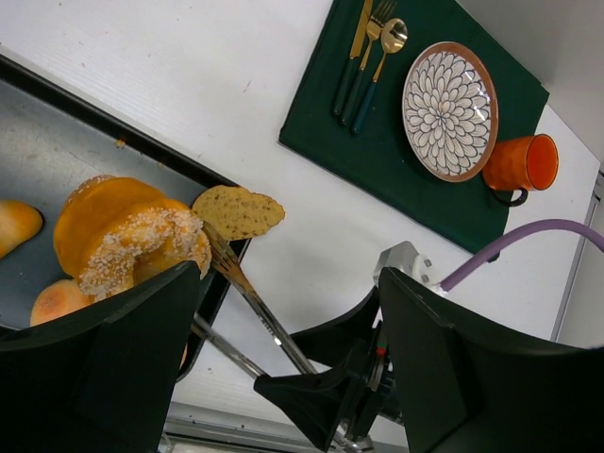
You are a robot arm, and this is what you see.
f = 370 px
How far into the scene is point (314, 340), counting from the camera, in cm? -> I'd say 34.9 centimeters.
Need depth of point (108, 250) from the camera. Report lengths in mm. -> It's about 272 millimeters away.
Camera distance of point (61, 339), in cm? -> Roughly 6.6 centimeters from the viewpoint.
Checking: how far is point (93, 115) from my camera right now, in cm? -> Close to 35.6 centimeters.
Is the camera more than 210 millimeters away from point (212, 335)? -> Yes.
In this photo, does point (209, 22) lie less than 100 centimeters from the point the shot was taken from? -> Yes.
